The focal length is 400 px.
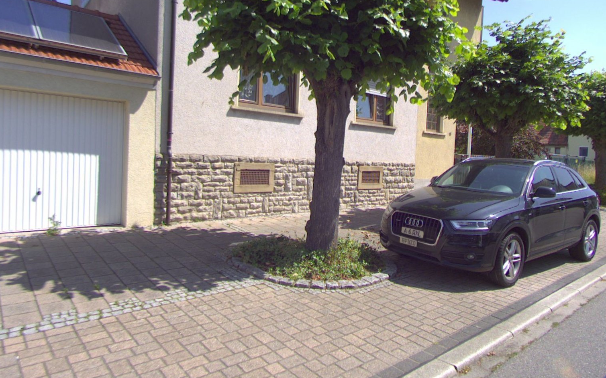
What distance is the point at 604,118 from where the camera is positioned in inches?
549

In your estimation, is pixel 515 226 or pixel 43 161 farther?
pixel 43 161

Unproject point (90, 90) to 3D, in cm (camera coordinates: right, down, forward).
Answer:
(-347, -154, 647)

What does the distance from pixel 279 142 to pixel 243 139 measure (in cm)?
92

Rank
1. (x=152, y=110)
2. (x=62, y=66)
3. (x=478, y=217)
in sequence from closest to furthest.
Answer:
1. (x=478, y=217)
2. (x=62, y=66)
3. (x=152, y=110)

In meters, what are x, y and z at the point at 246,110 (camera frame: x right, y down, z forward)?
(-1.18, -1.61, 8.34)

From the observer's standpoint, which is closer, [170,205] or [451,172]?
[451,172]

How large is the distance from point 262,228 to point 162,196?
1.93 meters

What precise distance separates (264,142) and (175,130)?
2.00 meters

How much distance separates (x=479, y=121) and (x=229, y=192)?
6.17 metres

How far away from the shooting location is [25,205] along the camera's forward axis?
6.29 metres

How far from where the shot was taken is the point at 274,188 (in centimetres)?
894

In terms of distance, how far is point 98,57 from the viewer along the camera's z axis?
660 cm

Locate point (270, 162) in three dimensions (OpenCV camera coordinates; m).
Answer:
(-0.71, -0.57, 8.80)

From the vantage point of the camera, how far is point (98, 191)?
22.8 ft

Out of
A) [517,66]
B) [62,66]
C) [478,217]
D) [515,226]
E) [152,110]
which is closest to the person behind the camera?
[478,217]

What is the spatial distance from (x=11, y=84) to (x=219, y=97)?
3374 mm

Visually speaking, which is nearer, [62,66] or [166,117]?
[62,66]

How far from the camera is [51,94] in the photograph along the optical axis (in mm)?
6375

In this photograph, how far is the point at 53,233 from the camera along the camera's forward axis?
626cm

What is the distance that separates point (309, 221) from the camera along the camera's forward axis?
5598mm

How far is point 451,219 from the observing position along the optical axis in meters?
4.82

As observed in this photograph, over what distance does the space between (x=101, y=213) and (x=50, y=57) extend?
2577 millimetres
